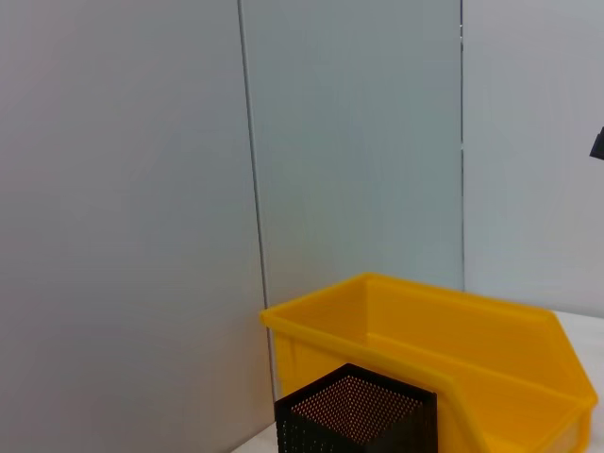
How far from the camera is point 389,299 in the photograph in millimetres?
545

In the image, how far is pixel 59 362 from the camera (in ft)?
1.23

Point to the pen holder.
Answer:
(357, 411)

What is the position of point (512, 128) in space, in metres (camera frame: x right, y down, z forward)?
(0.276, -0.128, 0.738)

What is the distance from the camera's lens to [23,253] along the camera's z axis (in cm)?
34.9

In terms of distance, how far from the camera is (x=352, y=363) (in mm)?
412

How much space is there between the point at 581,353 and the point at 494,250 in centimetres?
19.3

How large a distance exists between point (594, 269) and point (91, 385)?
61.0cm

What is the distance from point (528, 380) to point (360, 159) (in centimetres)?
26.9

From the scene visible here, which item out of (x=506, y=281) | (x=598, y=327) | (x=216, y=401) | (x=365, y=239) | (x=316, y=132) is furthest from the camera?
(x=506, y=281)

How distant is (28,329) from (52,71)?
0.520 feet

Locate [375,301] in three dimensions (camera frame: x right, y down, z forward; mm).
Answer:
(77, 70, 557)

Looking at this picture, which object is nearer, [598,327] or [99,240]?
[99,240]

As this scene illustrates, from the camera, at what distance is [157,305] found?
42.7 cm

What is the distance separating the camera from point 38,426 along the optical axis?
0.37 meters

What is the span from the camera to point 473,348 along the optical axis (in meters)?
0.49

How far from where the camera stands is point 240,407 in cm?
50.5

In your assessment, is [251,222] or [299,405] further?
[251,222]
